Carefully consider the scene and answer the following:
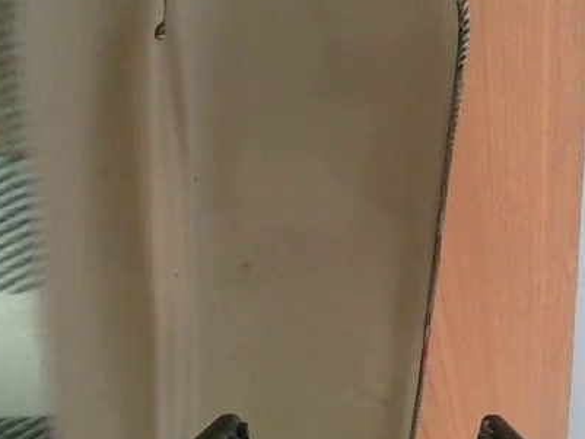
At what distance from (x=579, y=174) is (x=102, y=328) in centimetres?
28.4

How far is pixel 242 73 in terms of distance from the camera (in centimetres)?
13.5

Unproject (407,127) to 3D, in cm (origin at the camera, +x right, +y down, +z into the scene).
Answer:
(2.6, -2.0, 12.6)

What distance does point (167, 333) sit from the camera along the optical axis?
14.4 centimetres

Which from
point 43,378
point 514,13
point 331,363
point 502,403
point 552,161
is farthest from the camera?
point 502,403

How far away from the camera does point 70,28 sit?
114 mm

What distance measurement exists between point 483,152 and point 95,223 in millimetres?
165

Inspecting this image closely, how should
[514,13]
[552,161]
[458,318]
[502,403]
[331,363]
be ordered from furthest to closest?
[502,403]
[552,161]
[458,318]
[514,13]
[331,363]

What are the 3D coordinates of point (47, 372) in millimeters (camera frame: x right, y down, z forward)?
(-52, 33, 125)

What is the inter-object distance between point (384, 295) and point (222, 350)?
0.158 ft

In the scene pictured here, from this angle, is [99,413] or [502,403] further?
[502,403]

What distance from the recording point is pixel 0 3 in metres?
0.10

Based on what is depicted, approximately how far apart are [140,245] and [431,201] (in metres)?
0.07

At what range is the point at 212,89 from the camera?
137 millimetres

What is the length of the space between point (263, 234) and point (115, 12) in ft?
0.20

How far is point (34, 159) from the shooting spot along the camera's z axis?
11.4 centimetres

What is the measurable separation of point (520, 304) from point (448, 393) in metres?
0.07

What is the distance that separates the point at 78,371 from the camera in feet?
0.43

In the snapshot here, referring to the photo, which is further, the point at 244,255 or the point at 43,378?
the point at 244,255

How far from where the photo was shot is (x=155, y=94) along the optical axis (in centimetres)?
12.8

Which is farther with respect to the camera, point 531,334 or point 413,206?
point 531,334

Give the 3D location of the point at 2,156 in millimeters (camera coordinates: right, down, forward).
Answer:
(-53, -11, 110)

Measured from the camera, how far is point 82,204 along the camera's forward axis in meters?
0.12
